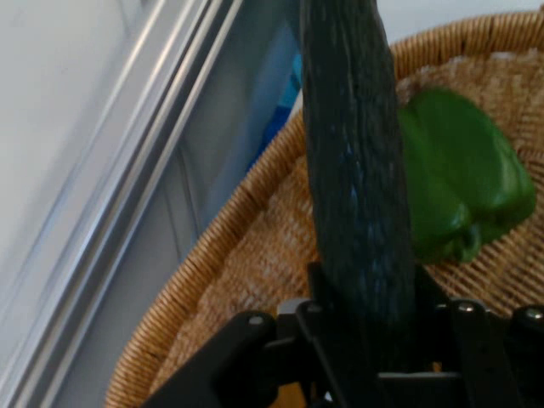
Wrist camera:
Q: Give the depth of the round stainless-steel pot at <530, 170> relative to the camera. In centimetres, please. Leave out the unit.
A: Not found
Q: Locate the cucumber with one point.
A: <356, 171>
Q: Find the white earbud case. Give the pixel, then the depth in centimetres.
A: No white earbud case in this image
